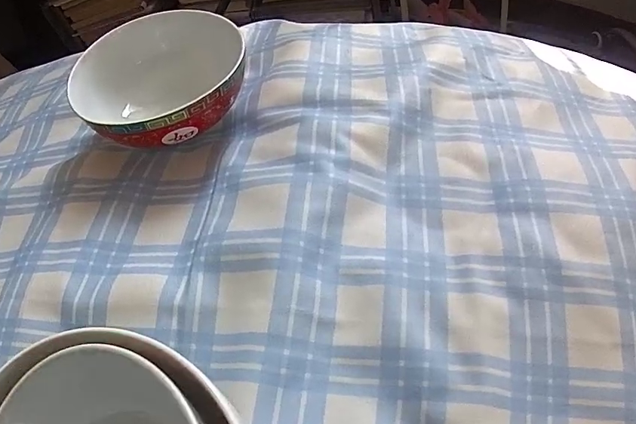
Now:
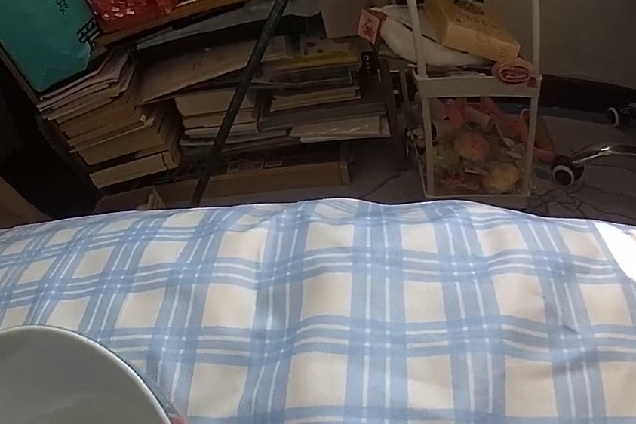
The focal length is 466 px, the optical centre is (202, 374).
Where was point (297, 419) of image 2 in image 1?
[266, 113]
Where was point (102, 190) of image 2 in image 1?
hidden
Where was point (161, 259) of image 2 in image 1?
hidden
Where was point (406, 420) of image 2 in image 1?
[350, 108]
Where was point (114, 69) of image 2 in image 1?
out of view
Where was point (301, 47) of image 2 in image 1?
out of view
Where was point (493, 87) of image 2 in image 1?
out of view
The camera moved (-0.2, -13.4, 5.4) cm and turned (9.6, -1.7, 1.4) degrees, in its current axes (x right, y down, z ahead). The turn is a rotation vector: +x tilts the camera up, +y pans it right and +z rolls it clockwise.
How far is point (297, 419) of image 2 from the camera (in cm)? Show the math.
Same point in image 1: (266, 113)
Lens distortion: too large to triangulate
Depth: about 21.1 cm
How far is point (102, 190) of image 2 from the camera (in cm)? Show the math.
Same point in image 1: hidden, so can't triangulate
Depth: about 98.8 cm
